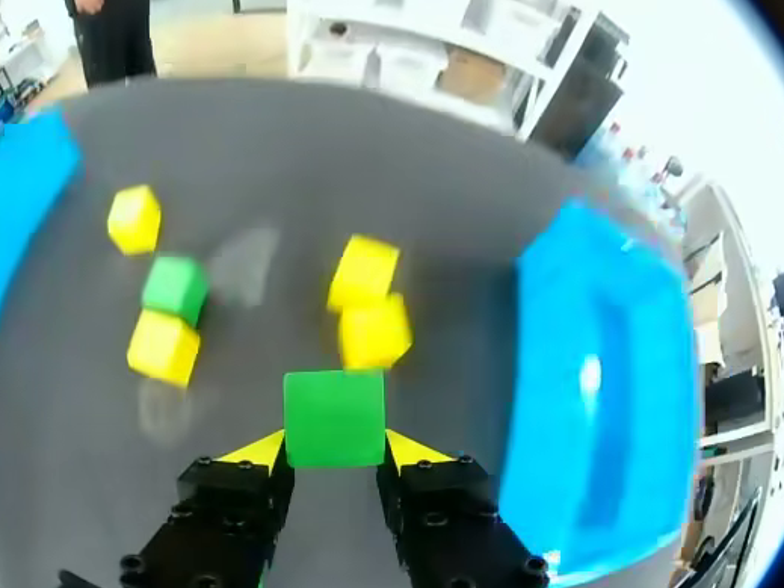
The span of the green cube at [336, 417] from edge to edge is 3 centimetres.
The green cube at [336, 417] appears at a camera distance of 11 centimetres.
